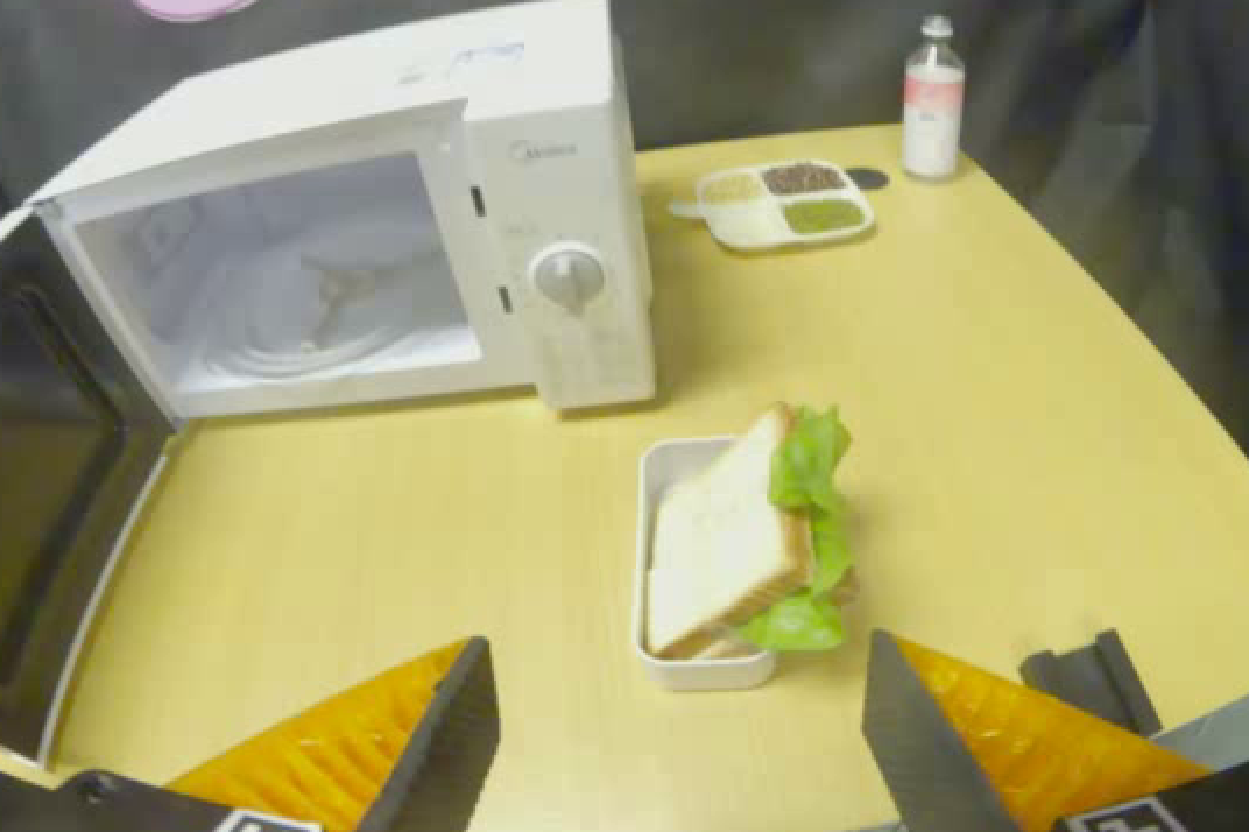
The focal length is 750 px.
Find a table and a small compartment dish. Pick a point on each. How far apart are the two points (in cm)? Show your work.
Table: pixel (1000, 418), depth ≈ 47.4 cm
Small compartment dish: pixel (777, 201), depth ≈ 71.3 cm
Gap across the image ≈ 24.8 cm
Depth gap = 71.3 − 47.4 = 23.9 cm
Distance = √(gap across the image² + depth gap²) = √(24.8² + 23.9²) = 34.4 cm
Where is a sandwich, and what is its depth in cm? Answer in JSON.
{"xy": [739, 541], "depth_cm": 32.8}
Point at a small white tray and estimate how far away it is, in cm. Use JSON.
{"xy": [711, 672], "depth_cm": 33.1}
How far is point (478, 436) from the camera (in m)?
0.517
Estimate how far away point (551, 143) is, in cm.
38.2
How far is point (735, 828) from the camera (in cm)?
28.2
